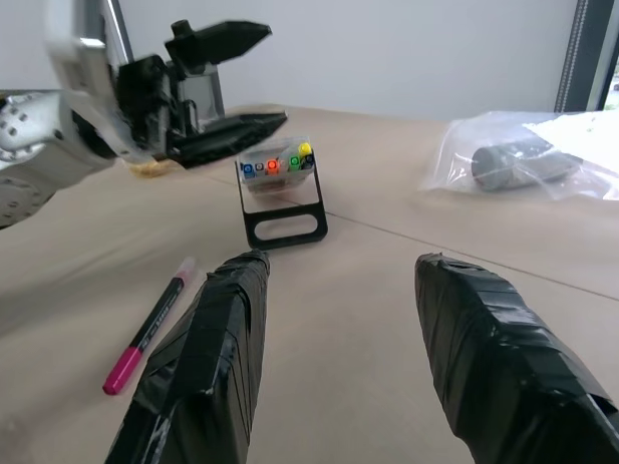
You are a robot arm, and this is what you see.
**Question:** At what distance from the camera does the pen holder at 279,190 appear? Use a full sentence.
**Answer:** The pen holder at 279,190 lies at roughly 374 mm from the camera.

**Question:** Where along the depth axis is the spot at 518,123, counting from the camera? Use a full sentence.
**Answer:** The spot at 518,123 lies at roughly 486 mm from the camera.

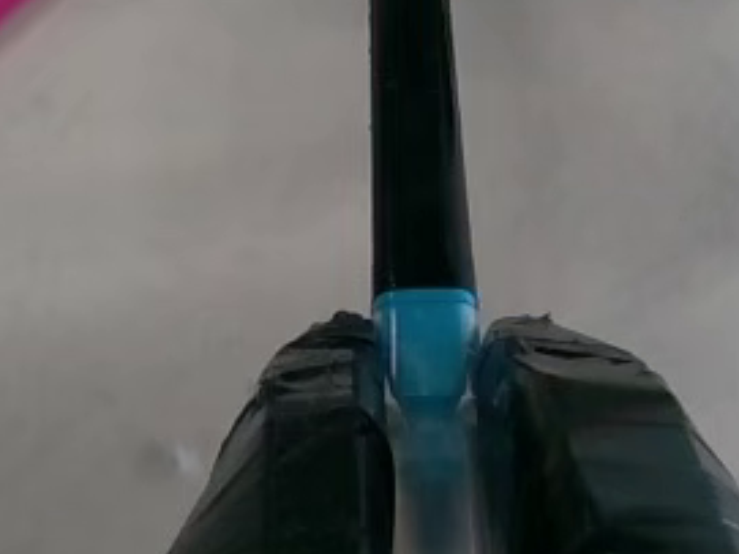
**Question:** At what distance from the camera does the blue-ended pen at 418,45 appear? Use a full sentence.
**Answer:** The blue-ended pen at 418,45 lies at roughly 114 mm from the camera.

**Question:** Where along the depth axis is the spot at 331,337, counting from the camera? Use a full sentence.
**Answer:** The spot at 331,337 lies at roughly 95 mm from the camera.

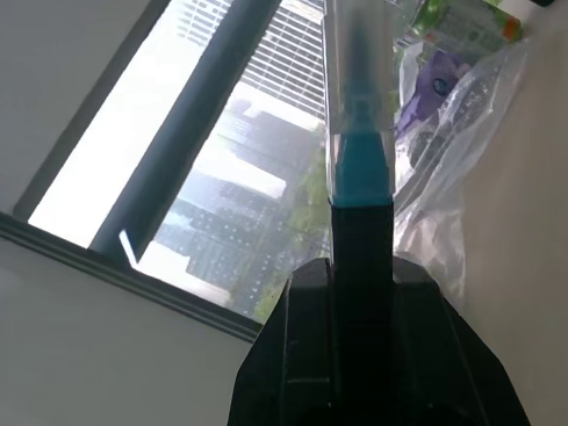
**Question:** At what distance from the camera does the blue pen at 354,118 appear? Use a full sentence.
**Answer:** The blue pen at 354,118 lies at roughly 78 mm from the camera.

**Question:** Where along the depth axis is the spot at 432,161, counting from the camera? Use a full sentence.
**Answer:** The spot at 432,161 lies at roughly 436 mm from the camera.

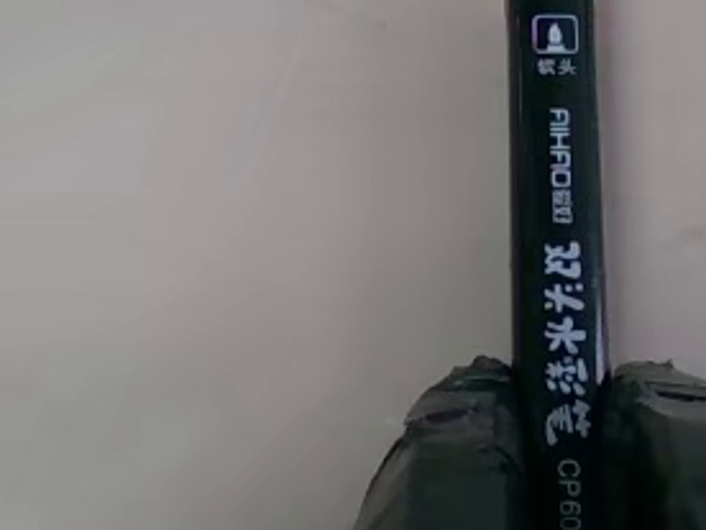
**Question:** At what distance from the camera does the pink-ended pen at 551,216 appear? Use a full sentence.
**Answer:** The pink-ended pen at 551,216 lies at roughly 98 mm from the camera.

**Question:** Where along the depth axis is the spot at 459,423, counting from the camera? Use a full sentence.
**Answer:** The spot at 459,423 lies at roughly 82 mm from the camera.

